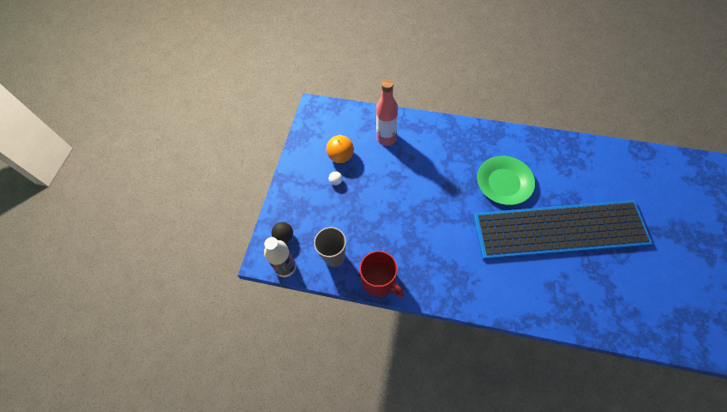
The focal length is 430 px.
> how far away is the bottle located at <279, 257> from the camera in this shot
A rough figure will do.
approximately 100 cm
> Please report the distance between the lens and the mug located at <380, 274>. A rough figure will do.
approximately 109 cm
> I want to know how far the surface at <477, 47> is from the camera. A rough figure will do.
approximately 248 cm
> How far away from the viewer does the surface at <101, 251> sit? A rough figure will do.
approximately 199 cm
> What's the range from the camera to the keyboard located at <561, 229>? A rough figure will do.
approximately 112 cm
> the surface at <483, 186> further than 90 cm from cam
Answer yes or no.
yes
